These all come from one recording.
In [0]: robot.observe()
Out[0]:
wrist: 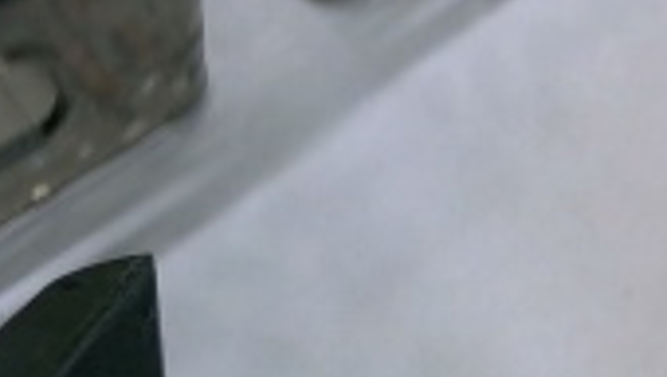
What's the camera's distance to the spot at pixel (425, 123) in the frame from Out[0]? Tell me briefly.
21.0 cm or so.

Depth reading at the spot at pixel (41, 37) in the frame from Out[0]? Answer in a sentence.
It's about 14.0 cm away.

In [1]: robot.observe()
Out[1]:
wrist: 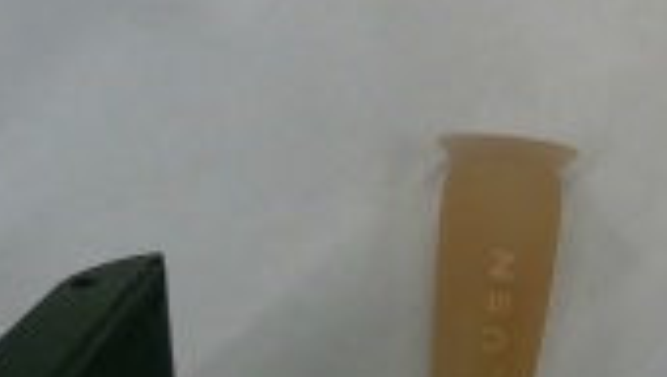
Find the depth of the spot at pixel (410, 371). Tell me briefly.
13.4 cm from the camera.

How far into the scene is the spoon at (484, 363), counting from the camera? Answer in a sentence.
Its depth is about 12.5 cm.

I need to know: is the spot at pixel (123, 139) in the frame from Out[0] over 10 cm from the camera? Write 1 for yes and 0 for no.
1

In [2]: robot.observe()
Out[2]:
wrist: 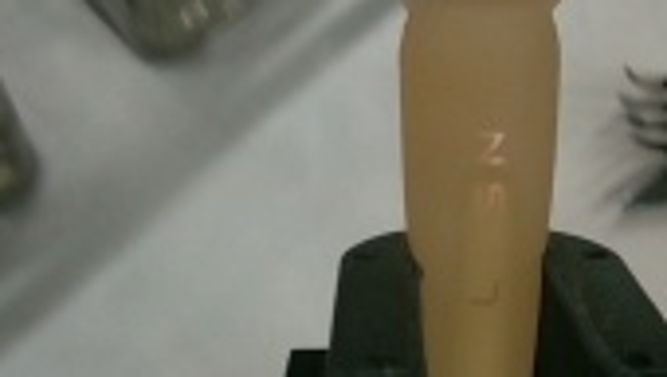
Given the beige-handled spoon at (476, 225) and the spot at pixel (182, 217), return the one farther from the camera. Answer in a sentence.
The spot at pixel (182, 217) is farther.

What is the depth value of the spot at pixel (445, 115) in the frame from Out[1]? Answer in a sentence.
I'd say 13.9 cm.

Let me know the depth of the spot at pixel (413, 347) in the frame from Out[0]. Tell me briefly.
Looks like 19.1 cm.

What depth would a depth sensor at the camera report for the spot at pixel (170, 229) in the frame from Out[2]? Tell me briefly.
19.8 cm from the camera.

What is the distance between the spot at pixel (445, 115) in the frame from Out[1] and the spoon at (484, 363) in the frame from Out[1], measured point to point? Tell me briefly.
roughly 4.0 cm

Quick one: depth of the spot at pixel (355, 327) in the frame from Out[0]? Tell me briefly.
19.1 cm, roughly.

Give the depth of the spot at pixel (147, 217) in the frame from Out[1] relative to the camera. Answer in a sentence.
That's 13.9 cm.

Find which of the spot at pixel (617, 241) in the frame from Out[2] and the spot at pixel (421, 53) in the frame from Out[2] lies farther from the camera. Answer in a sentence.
The spot at pixel (617, 241) in the frame from Out[2], it's more distant.

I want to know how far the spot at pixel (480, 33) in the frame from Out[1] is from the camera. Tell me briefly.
Depth: 14.0 cm.

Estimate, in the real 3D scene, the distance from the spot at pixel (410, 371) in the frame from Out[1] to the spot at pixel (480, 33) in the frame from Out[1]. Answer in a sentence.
I get 5.6 cm.

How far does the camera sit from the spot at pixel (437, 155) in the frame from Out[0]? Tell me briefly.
20.7 cm.

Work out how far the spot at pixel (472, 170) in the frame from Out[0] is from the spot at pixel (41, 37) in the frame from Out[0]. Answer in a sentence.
It comes to 10.6 cm.

